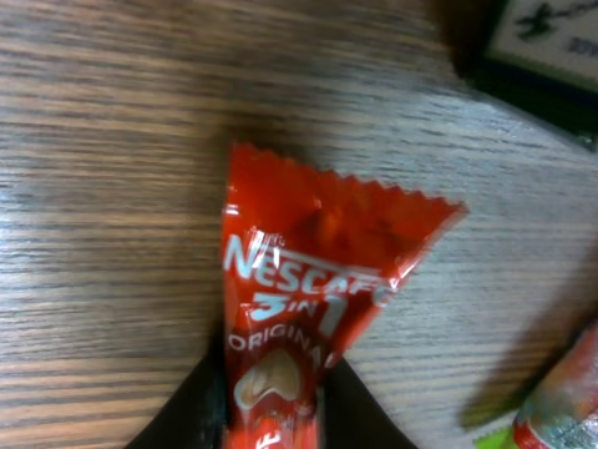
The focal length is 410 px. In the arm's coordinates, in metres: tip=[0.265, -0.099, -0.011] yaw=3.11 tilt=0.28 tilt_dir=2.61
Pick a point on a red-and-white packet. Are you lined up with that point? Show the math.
Red-and-white packet: pixel (329, 235)
Where the gripper would land: (269, 368)
Offset right in the picture ≈ 0.007 m
Offset up in the picture ≈ 0.044 m
Picture right, in the arm's axes = (cos(yaw), sin(yaw)) = (cos(3.11), sin(3.11)) = (-1.000, 0.032)
Picture up, in the arm's axes = (-sin(yaw), cos(yaw)) = (-0.032, -1.000)
Move = offset right × picture right + offset up × picture up = 0.007 × (-1.000, 0.032) + 0.044 × (-0.032, -1.000) = (-0.008, -0.044) m
New position = tip + move = (0.265, -0.099) + (-0.008, -0.044) = (0.257, -0.143) m
Length of the move = √((-0.008)² + (-0.044)²) = 0.045 m
Lined up (within 0.02 m)? 0.045 ≥ 0.02, so no
